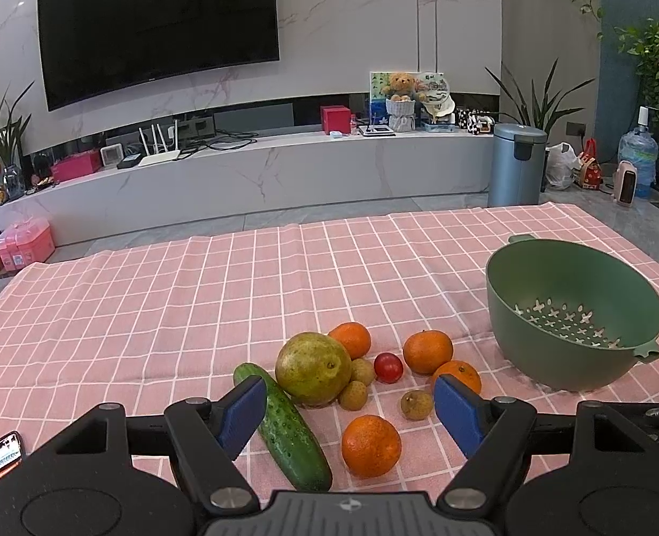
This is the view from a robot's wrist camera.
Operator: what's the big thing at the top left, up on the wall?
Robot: a black flat-screen tv
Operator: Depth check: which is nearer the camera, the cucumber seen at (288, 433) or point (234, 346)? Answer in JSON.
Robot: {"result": "cucumber seen at (288, 433)"}
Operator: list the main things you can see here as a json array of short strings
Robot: ["cucumber", "large round green fruit", "orange fruits", "small brownish fruits", "small red fruit", "green colander", "pink checked cloth", "black gripper", "tv", "wifi router", "teddy bear", "trash can", "potted plants", "water bottle", "phone"]
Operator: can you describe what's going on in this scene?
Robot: a black two-fingered gripper is held over a surface covered with a pink checked cloth, with fruit and a vegetable grouped in front of it and a green colander off to the right. behind that is a living room with a tv on a marble-look wall and a long low ledge holding various odds and ends.
